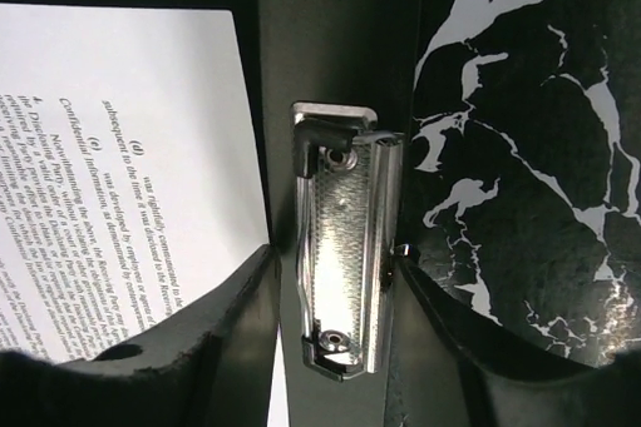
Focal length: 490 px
Operator: How wide should I open the fingers to get around the silver clip @ (348, 162)? A rough figure will do.
Robot: It measures about 0.03 metres.
Operator: Tell me the distance from the viewpoint to the silver clip @ (348, 162). A rough figure will do.
Robot: It's 0.13 metres away.
